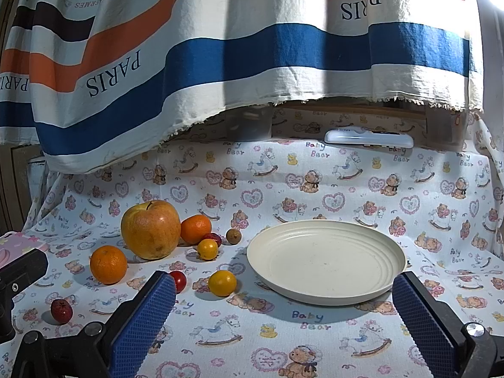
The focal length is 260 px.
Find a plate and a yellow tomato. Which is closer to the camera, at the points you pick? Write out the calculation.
Plate: pixel (323, 262), depth ≈ 32.0 cm
Yellow tomato: pixel (224, 282), depth ≈ 25.5 cm
Comparison: 25.5 < 32.0
Closer: yellow tomato
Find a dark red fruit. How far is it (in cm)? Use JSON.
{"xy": [181, 282], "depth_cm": 25.9}
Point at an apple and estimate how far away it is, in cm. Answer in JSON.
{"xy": [150, 226], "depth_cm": 29.4}
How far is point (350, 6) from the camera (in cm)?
35.7
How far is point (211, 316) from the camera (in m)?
0.227
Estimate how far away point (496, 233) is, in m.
0.353
